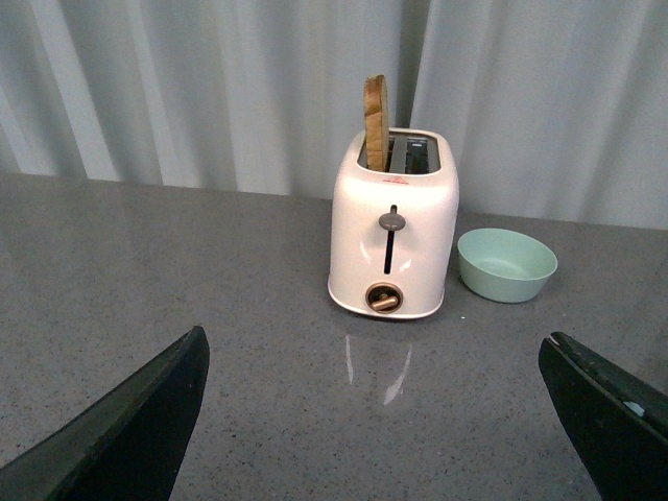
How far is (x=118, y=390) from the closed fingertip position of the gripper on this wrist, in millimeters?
55

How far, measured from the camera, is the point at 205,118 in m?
0.72

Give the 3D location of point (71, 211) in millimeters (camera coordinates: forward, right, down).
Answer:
(700, -444, -77)

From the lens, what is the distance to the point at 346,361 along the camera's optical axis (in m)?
0.42

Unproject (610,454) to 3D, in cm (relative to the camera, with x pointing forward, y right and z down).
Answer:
(7.9, 5.3, 3.8)

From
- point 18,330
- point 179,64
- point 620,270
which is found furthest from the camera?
point 179,64

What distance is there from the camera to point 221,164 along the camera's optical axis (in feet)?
2.52

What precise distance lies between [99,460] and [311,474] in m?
0.29

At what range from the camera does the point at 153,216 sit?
0.69m

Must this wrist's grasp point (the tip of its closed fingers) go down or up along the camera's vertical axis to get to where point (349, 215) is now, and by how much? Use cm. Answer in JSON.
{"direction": "up", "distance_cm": 6.1}

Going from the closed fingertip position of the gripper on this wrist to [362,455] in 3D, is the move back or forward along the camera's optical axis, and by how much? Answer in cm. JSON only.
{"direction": "forward", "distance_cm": 22.9}

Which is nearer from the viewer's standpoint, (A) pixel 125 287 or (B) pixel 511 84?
(A) pixel 125 287

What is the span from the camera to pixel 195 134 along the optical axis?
73.7cm

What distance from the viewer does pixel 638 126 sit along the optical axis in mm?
601

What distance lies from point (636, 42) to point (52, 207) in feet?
3.03

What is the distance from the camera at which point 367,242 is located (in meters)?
0.41

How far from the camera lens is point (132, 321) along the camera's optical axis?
18.22 inches

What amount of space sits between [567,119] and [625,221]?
8.24 inches

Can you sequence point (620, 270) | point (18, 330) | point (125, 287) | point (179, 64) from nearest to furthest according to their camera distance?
1. point (18, 330)
2. point (125, 287)
3. point (620, 270)
4. point (179, 64)

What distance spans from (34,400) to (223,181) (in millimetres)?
499

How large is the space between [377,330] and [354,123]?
13.93 inches

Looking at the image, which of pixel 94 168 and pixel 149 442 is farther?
pixel 94 168

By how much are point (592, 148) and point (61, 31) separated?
2.773 feet

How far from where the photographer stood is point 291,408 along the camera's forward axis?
368 millimetres

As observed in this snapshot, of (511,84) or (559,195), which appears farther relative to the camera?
(559,195)

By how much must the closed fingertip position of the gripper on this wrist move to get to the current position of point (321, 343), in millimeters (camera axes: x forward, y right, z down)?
(336, -21, 70)

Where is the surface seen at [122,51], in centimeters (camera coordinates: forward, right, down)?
(67.1, -34.3, -33.3)
